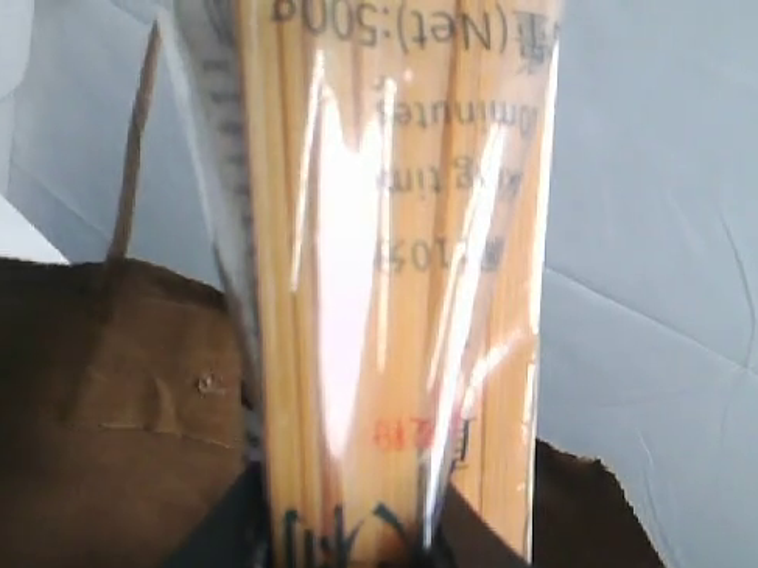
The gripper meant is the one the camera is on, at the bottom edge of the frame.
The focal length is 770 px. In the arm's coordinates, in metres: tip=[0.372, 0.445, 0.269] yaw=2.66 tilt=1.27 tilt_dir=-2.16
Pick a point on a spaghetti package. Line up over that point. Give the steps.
Spaghetti package: pixel (389, 265)
Where the gripper would land: (342, 557)
Error right in the image ≈ -0.012 m (measured parallel to the ground, though from here the point appears right of the landing spot)
Error up in the image ≈ 0.008 m
Image right, in the arm's axes = (cos(yaw), sin(yaw)) = (cos(2.66), sin(2.66)) = (-0.886, 0.463)
Image up, in the arm's axes = (-sin(yaw), cos(yaw)) = (-0.463, -0.886)
Move = error right · image right + error up · image up = -0.012 · (-0.886, 0.463) + 0.008 · (-0.463, -0.886) = (0.007, -0.013) m
Goal = tip + move = (0.372, 0.445) + (0.007, -0.013) = (0.379, 0.432) m
Length of the move = √(0.007² + (-0.013)²) = 0.015 m
Lined up before moving (within 0.02 m)? 0.015 < 0.02, so yes
